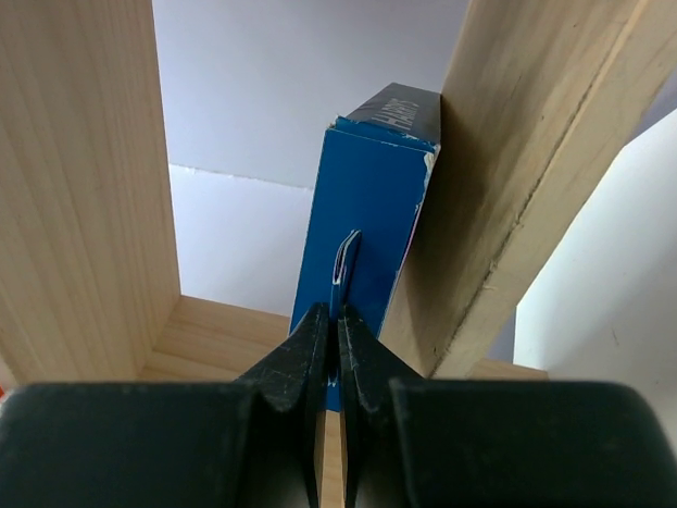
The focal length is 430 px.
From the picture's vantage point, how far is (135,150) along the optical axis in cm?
29.8

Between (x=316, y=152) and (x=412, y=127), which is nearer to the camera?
(x=412, y=127)

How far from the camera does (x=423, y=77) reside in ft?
1.345

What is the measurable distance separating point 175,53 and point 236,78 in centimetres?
6.4

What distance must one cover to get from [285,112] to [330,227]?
15.36 inches

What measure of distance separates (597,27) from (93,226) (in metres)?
0.269

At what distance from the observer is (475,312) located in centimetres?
14.6

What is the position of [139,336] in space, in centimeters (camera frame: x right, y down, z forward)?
(-17.4, 7.2, 37.2)

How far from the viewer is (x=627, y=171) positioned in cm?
40.5

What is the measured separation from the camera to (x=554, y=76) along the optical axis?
117 millimetres

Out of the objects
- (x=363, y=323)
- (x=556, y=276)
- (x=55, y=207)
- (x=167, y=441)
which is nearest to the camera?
(x=167, y=441)

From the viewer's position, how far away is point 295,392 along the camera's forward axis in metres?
0.073

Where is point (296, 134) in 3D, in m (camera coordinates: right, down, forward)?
(-0.052, -0.148, 0.527)

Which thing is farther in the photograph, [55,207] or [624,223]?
[624,223]

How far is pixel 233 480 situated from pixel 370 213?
10.2 cm

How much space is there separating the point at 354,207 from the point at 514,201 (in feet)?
0.156

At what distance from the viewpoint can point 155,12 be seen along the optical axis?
38.5 centimetres

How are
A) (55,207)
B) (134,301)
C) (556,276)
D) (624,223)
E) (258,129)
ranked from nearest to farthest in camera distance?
1. (55,207)
2. (134,301)
3. (624,223)
4. (556,276)
5. (258,129)

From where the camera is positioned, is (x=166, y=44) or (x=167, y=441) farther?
(x=166, y=44)

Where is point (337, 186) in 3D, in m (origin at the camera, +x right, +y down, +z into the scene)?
(0.000, -0.020, 0.130)

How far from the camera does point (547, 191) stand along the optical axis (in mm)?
115

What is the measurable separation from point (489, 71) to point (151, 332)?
0.358m

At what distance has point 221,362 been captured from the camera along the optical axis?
41.4 centimetres
